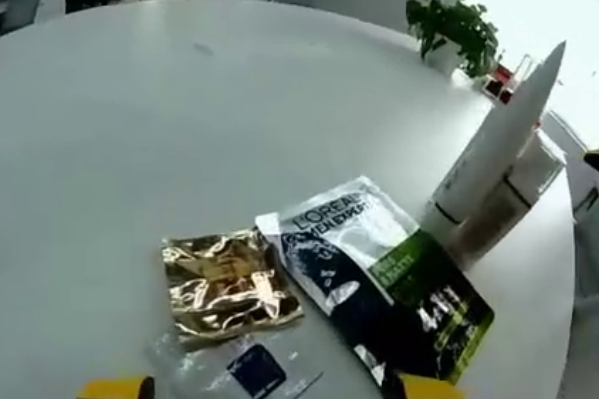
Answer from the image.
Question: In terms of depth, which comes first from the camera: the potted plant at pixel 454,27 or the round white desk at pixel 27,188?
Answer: The round white desk is nearer.

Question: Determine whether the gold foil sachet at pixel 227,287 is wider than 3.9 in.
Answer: No.

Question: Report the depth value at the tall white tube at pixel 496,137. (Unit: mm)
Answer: The tall white tube at pixel 496,137 sits about 136 mm away.

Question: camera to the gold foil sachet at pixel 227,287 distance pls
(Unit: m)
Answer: Its depth is about 0.15 m.

